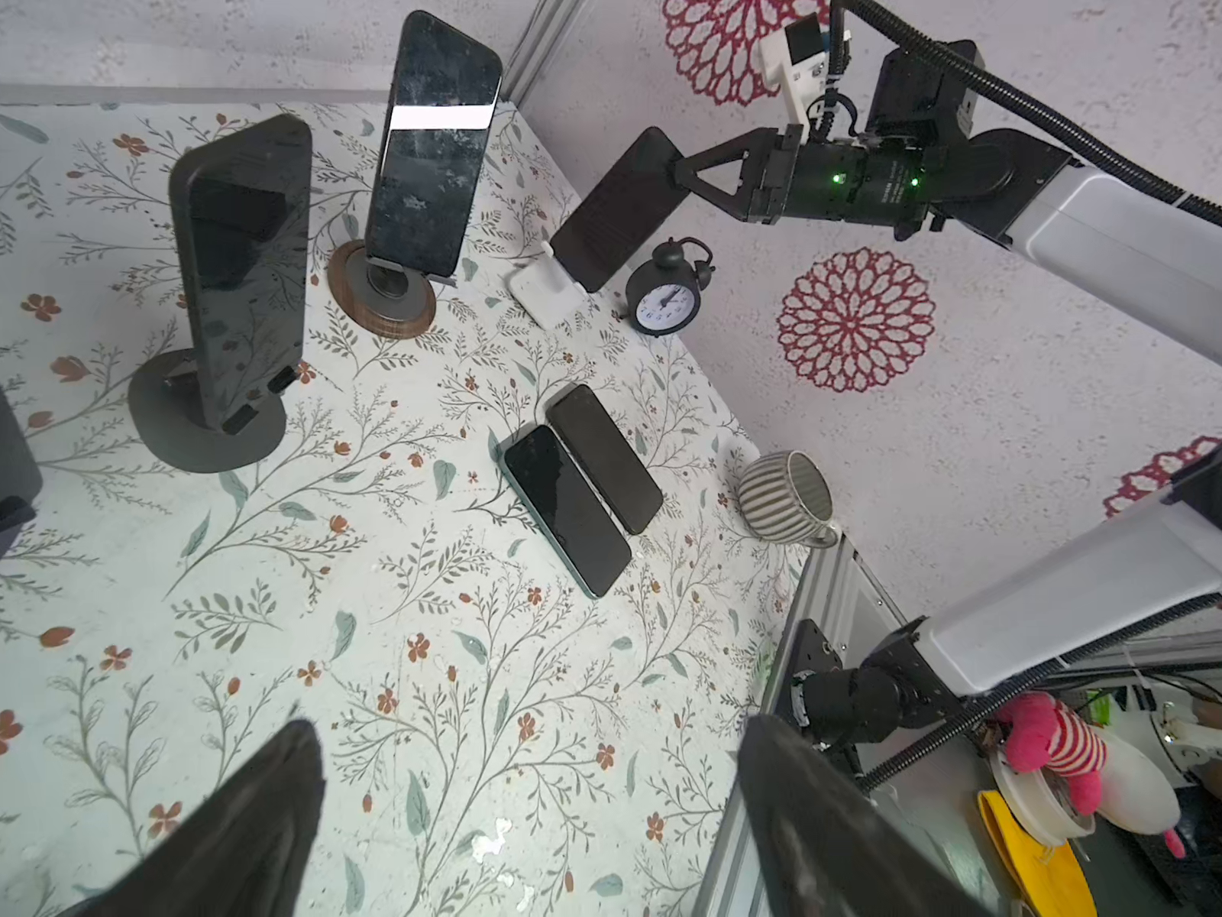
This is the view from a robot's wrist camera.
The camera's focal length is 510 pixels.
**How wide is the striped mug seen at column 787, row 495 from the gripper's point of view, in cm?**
11.0 cm.

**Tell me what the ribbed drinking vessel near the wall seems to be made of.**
It seems to be made of ceramic.

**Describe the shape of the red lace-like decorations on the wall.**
They are round, with a petal-like openwork pattern spreading out from the centre.

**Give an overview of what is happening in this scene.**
A robot arm at the upper right is holding a dark phone at a small white stand on a table with a floral covering. Other phones rest on stands or lie flat on the table, with a black alarm clock and a striped mug near the wall. A second robot arm is at the lower right, above a cluttered area beyond the table.

